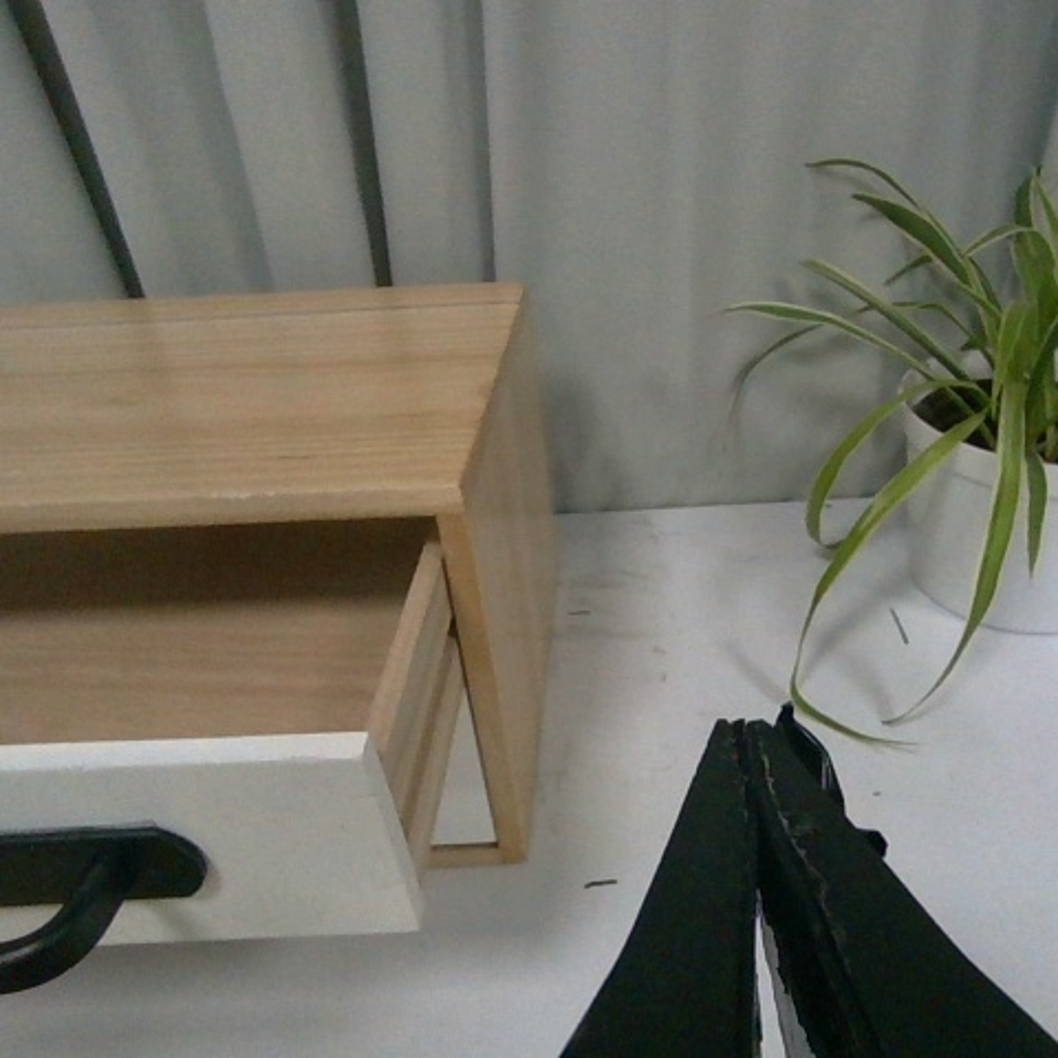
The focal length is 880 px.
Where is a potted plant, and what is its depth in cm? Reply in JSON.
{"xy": [1034, 402], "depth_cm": 53.5}
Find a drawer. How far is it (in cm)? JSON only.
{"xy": [245, 688], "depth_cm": 34.9}
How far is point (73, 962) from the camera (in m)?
0.219
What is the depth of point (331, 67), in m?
0.496
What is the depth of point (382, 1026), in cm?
37.0
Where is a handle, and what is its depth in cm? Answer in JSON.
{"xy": [133, 860], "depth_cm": 23.6}
